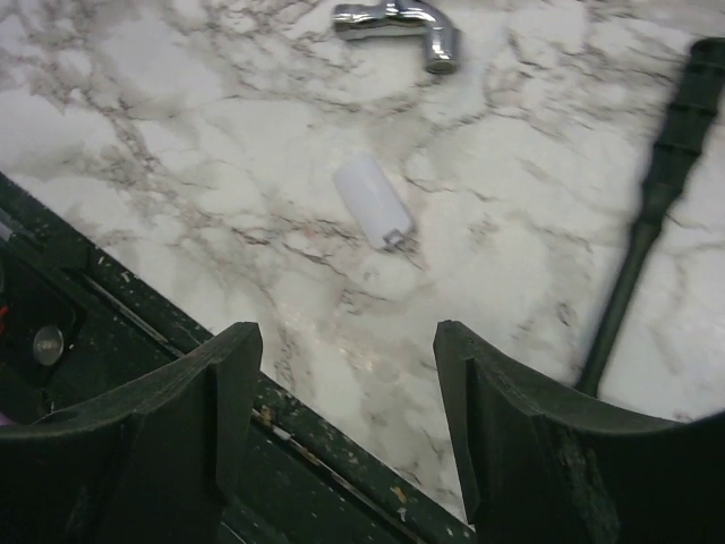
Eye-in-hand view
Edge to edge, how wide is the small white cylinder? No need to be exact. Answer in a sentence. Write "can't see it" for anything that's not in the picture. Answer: The small white cylinder measures 0.03 m across.
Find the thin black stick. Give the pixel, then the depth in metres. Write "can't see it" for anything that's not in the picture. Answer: (657, 205), 0.21 m
